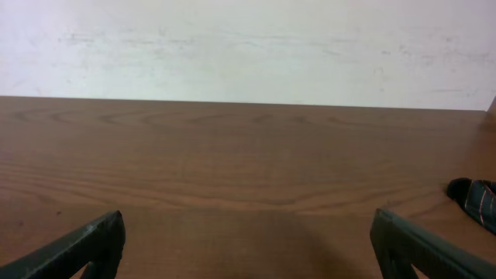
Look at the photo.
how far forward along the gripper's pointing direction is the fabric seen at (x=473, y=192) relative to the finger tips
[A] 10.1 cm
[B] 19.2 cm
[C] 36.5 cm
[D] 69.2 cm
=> [B] 19.2 cm
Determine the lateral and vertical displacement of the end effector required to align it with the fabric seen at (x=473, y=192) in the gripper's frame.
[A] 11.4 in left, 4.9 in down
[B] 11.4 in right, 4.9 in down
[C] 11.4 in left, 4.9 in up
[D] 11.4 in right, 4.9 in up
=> [B] 11.4 in right, 4.9 in down
